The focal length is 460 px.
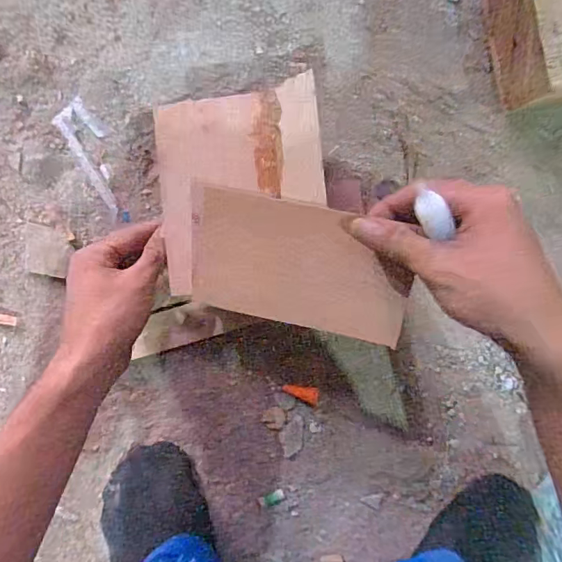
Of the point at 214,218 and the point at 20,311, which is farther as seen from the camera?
the point at 20,311

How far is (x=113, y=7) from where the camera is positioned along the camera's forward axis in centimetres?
43.8

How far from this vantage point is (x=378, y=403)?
441mm

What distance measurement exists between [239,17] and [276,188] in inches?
7.68

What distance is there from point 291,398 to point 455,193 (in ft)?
0.822

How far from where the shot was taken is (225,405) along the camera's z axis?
44.0 cm

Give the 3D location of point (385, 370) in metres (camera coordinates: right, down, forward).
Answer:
(0.099, 0.084, 0.438)

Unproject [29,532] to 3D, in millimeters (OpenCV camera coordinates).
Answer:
(-162, 162, 298)

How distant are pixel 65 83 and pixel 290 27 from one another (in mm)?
220

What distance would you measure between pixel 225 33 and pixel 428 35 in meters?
0.185

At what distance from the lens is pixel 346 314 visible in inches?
13.74

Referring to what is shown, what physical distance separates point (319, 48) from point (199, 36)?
0.367 feet

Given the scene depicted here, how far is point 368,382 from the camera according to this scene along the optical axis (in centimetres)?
43.8

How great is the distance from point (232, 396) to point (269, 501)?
10.5 cm

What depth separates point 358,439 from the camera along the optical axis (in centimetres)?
44.2

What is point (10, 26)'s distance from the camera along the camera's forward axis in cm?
44.1

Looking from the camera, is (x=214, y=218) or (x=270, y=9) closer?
(x=214, y=218)

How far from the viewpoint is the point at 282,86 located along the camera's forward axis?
1.157 feet

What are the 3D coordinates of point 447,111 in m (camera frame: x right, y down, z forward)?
(0.153, -0.155, 0.425)

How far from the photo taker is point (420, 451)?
1.457ft

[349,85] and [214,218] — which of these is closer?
[214,218]
